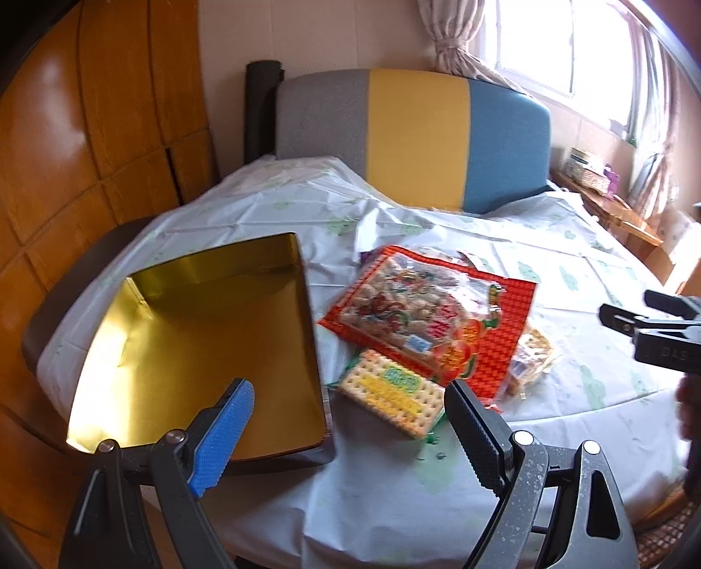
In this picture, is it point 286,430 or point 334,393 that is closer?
point 286,430

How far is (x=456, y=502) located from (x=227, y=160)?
5.411 feet

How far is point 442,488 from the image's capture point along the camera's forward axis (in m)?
0.167

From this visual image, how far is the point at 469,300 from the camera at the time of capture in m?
0.255

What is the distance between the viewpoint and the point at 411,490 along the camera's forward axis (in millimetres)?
170

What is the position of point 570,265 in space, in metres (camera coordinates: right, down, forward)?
(0.434, -0.078, 0.388)

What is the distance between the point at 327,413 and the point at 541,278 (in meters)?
0.401

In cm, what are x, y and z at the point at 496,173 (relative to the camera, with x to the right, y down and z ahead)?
(56.7, -50.6, 82.4)

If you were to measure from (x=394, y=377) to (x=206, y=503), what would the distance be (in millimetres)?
205

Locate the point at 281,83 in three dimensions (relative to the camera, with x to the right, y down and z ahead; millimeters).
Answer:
(-274, -920, 806)

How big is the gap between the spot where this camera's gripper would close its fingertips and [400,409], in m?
0.096

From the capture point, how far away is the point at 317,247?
401mm

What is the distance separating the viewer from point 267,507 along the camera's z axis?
161 mm

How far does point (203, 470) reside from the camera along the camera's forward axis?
6.1cm

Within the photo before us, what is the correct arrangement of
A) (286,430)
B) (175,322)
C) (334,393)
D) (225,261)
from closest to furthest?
(286,430)
(334,393)
(175,322)
(225,261)

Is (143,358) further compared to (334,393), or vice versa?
(143,358)

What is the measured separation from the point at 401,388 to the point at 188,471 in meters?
0.185

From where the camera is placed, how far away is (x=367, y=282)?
0.305 meters

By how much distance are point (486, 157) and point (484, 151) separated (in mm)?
25

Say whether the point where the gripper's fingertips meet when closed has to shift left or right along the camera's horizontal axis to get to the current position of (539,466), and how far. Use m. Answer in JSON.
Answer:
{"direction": "right", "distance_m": 0.054}

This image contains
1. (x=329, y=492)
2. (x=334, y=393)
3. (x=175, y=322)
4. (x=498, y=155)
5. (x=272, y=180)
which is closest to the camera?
(x=329, y=492)

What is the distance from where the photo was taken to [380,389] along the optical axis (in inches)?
8.57

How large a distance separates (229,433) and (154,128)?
1292 mm

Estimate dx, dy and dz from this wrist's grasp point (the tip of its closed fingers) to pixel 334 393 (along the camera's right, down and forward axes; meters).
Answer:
(-0.013, 0.045, 0.106)

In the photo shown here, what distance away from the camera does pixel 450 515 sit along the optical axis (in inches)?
5.92

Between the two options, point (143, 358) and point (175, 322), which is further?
point (175, 322)

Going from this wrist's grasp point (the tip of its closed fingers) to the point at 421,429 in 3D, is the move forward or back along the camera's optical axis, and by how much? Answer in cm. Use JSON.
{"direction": "forward", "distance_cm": 5.7}
